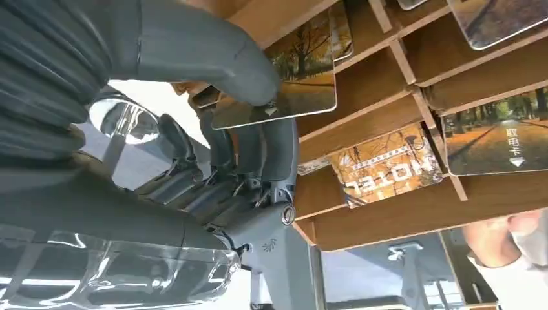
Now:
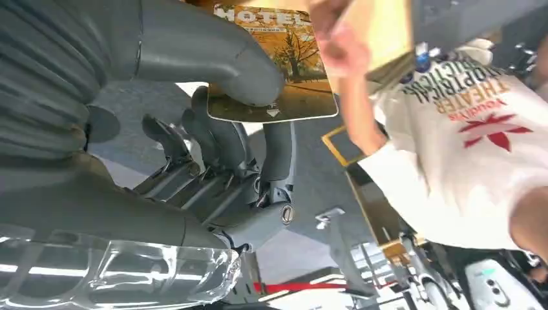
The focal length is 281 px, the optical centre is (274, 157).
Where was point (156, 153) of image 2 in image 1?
hidden
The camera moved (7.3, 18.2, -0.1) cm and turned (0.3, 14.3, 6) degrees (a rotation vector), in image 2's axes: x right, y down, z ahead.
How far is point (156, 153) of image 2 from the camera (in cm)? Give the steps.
Match in image 1: hidden, so can't triangulate
Estimated depth ≈ 154.1 cm
